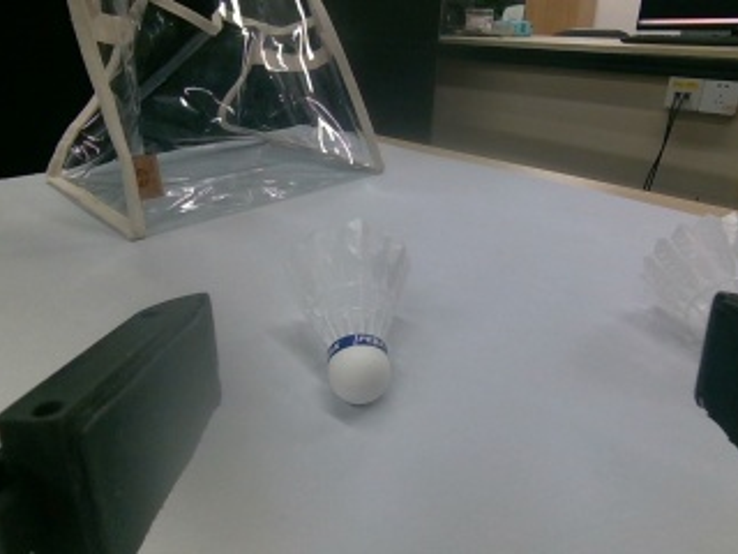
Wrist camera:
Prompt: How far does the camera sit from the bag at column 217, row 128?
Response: It's 42.7 cm away.

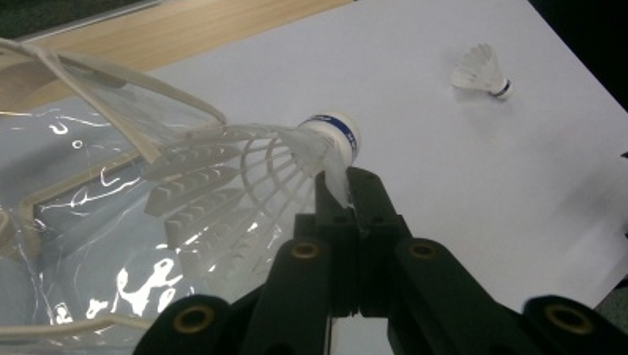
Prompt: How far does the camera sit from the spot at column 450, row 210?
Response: It's 41.2 cm away.

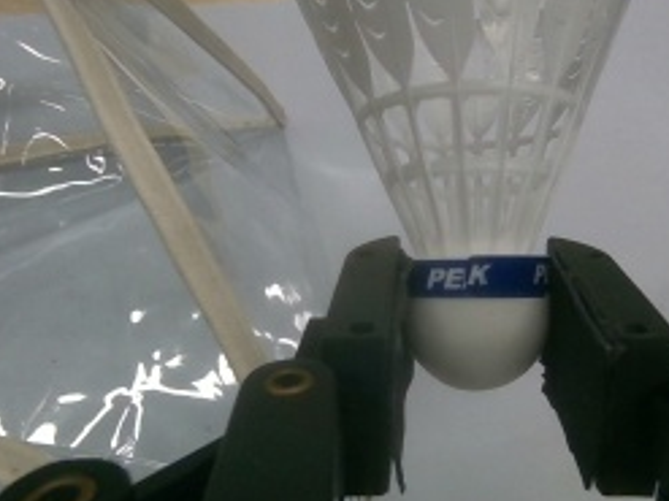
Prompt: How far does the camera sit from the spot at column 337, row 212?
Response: It's 35.6 cm away.

